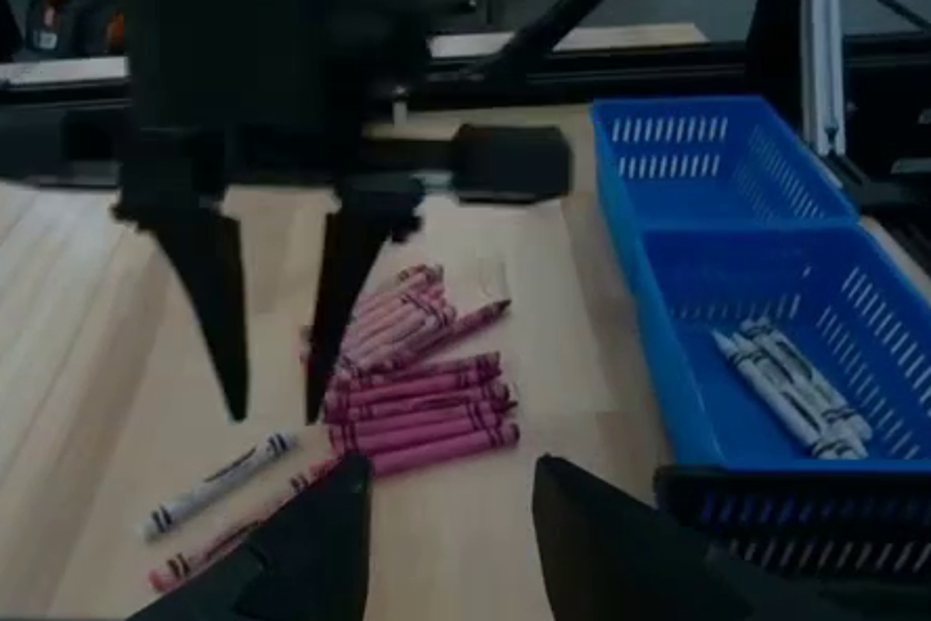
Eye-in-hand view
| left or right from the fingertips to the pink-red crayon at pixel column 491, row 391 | right |
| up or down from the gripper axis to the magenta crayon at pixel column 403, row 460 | down |
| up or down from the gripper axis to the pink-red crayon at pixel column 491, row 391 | down |
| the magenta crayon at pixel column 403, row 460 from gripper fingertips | 199 millimetres |
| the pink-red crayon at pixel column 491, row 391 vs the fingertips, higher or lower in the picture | higher |
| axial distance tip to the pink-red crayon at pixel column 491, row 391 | 214 millimetres |
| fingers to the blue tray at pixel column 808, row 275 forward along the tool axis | 245 millimetres |
